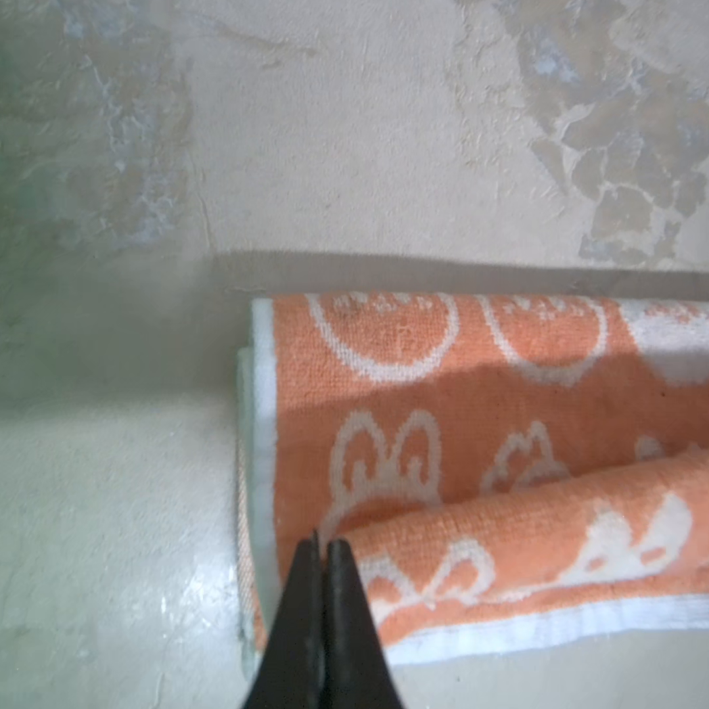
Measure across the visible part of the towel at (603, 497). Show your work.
True span: about 12.4 cm
Endpoints: (601, 633), (607, 300)
Span in pixels = sqrt((607 - 601)^2 + (633 - 300)^2) = 333 px
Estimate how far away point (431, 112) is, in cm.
16.5
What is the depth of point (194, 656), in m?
0.153
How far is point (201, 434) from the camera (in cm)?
15.1
